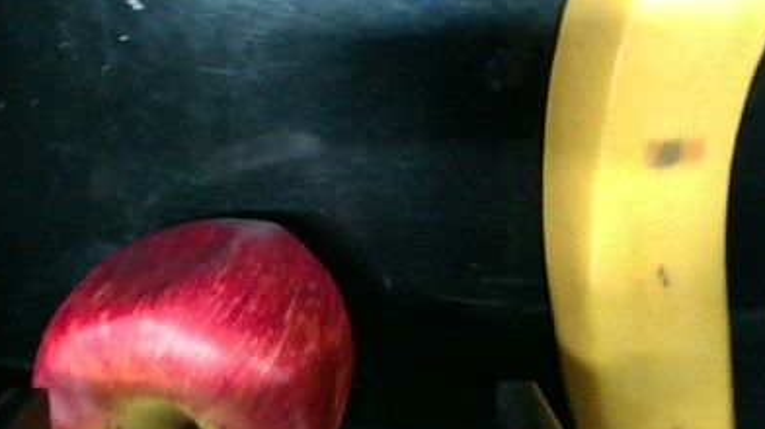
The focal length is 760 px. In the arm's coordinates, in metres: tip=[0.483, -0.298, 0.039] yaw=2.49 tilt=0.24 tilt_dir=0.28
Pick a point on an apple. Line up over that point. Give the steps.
Apple: pixel (192, 390)
Going straight down, the gripper lands at: (278, 401)
Offset right in the image ≈ -0.014 m
Offset up in the image ≈ 0.013 m
Image right, in the arm's axes = (cos(yaw), sin(yaw)) = (cos(2.49), sin(2.49)) = (-0.795, 0.606)
Image up, in the arm's axes = (-sin(yaw), cos(yaw)) = (-0.606, -0.795)
Move = offset right × image right + offset up × image up = -0.014 × (-0.795, 0.606) + 0.013 × (-0.606, -0.795) = (0.003, -0.019) m
New position = tip + move = (0.483, -0.298) + (0.003, -0.019) = (0.486, -0.317) m
Distance to move = √(0.003² + (-0.019)²) = 0.019 m
Lined up already (within 0.02 m)? 0.019 < 0.02, so yes
